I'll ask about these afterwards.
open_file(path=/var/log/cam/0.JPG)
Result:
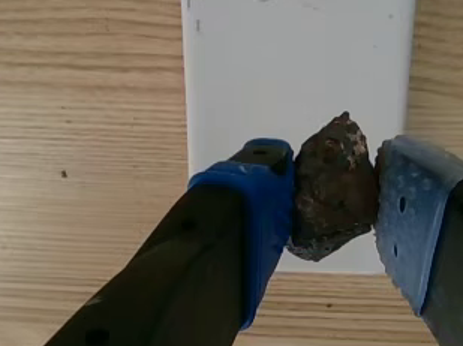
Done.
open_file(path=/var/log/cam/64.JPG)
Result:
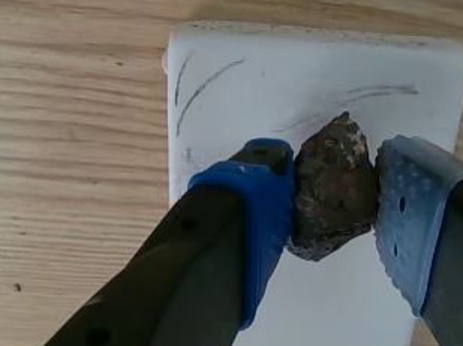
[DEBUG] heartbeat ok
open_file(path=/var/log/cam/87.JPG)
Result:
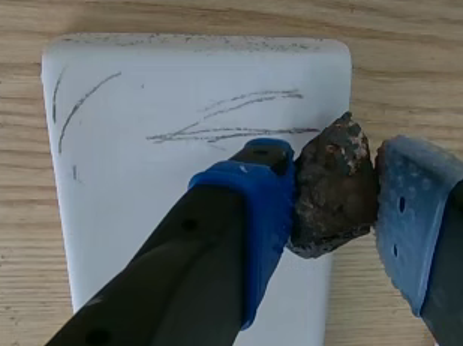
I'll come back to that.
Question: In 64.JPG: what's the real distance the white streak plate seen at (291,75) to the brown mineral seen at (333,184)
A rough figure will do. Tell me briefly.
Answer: Roughly 1 inch in a straight line.

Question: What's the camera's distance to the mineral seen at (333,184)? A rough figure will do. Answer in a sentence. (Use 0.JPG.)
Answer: The camera is 5 inches from the mineral seen at (333,184).

